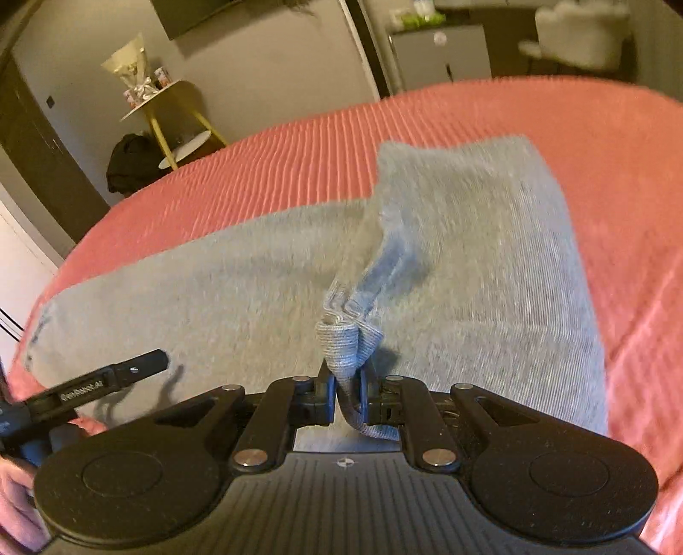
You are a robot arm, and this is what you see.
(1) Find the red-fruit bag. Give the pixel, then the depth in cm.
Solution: I can't answer that: there isn't a red-fruit bag in the photo.
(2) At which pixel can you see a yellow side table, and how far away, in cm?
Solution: 161,135, 137 cm
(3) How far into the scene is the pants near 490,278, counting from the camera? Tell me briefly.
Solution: The pants near 490,278 sits about 19 cm away.
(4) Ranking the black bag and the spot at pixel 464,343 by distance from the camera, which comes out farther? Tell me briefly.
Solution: The black bag, it's more distant.
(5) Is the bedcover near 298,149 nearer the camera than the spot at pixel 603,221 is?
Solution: no
